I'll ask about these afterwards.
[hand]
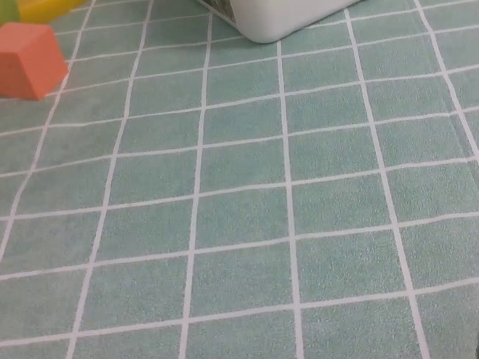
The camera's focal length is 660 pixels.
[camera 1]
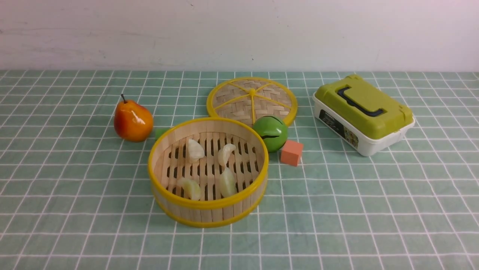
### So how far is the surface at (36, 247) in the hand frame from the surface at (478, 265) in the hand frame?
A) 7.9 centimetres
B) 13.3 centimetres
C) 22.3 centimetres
C) 22.3 centimetres

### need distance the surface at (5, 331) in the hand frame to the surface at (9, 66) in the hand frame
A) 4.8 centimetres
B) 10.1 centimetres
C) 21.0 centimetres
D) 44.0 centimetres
C) 21.0 centimetres

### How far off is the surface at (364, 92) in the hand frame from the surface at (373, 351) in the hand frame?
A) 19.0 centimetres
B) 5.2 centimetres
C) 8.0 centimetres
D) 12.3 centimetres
A) 19.0 centimetres

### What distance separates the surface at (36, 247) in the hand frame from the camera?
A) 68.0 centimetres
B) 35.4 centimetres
B) 35.4 centimetres

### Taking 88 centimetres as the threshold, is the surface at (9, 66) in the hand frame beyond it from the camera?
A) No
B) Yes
A) No

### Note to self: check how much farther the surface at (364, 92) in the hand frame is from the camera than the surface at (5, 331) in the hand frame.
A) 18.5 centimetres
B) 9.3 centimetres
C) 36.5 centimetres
B) 9.3 centimetres

